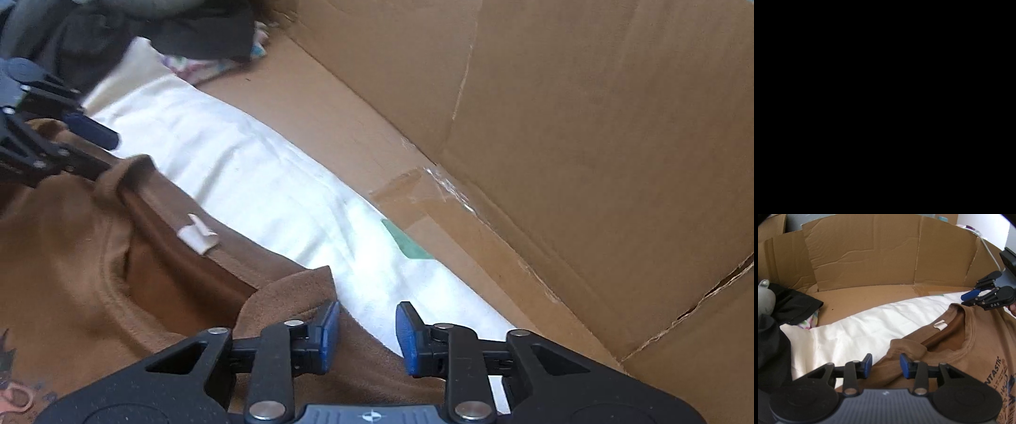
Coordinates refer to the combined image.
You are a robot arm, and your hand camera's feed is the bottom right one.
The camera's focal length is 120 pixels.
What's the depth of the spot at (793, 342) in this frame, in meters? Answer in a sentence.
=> From the viewpoint of this photo, the spot at (793, 342) is 0.137 meters away.
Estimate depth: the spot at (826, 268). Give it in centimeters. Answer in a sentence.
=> The depth of the spot at (826, 268) is 28.1 centimeters.
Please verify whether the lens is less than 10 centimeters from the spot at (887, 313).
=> no
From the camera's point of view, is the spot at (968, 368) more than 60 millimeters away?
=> yes
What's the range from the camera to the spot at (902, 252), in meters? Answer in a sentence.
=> The depth of the spot at (902, 252) is 0.282 meters.
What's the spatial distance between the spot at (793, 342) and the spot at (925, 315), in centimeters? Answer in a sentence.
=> The distance separating the spot at (793, 342) and the spot at (925, 315) is roughly 24.2 centimeters.
